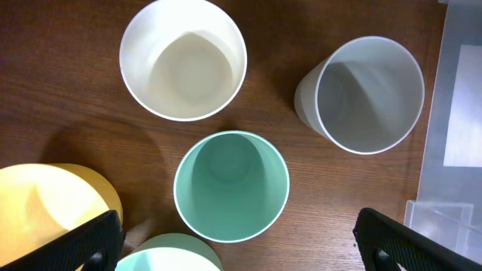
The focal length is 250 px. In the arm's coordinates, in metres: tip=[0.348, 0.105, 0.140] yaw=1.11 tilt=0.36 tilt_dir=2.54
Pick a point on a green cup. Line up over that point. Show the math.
Green cup: at (231, 180)
Spot straight below the gripper: (232, 156)
Error right in the picture ≈ -0.001 m
Error up in the picture ≈ -0.024 m
Picture right, in the arm's axes = (cos(yaw), sin(yaw)) = (cos(1.11), sin(1.11)) = (0.445, 0.896)
Picture up, in the arm's axes = (-sin(yaw), cos(yaw)) = (-0.896, 0.445)
Move = error right · picture right + error up · picture up = -0.001 · (0.445, 0.896) + (-0.024) · (-0.896, 0.445) = (0.021, -0.012) m
Goal = tip + move = (0.348, 0.105) + (0.021, -0.012) = (0.369, 0.093) m
Length of the move = √(0.021² + (-0.012)²) = 0.024 m
Lined up before the move (within 0.02 m)? 0.024 ≥ 0.02, so no
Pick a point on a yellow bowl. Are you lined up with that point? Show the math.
Yellow bowl: at (56, 195)
Spot straight below the gripper: (232, 156)
Error right in the picture ≈ -0.173 m
Error up in the picture ≈ -0.039 m
Picture right, in the arm's axes = (cos(yaw), sin(yaw)) = (cos(1.11), sin(1.11)) = (0.445, 0.896)
Picture up, in the arm's axes = (-sin(yaw), cos(yaw)) = (-0.896, 0.445)
Move = error right · picture right + error up · picture up = -0.173 · (0.445, 0.896) + (-0.039) · (-0.896, 0.445) = (-0.042, -0.172) m
Goal = tip + move = (0.348, 0.105) + (-0.042, -0.172) = (0.306, -0.067) m
Length of the move = √((-0.042)² + (-0.172)²) = 0.177 m
Lined up (within 0.02 m)? 0.177 ≥ 0.02, so no
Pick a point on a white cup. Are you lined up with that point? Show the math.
White cup: at (360, 93)
Spot straight below the gripper: (232, 156)
Error right in the picture ≈ 0.117 m
Error up in the picture ≈ 0.061 m
Picture right, in the arm's axes = (cos(yaw), sin(yaw)) = (cos(1.11), sin(1.11)) = (0.445, 0.896)
Picture up, in the arm's axes = (-sin(yaw), cos(yaw)) = (-0.896, 0.445)
Move = error right · picture right + error up · picture up = 0.117 · (0.445, 0.896) + 0.061 · (-0.896, 0.445) = (-0.003, 0.132) m
Goal = tip + move = (0.348, 0.105) + (-0.003, 0.132) = (0.345, 0.237) m
Length of the move = √((-0.003)² + 0.132²) = 0.132 m
Lined up (within 0.02 m)? 0.132 ≥ 0.02, so no
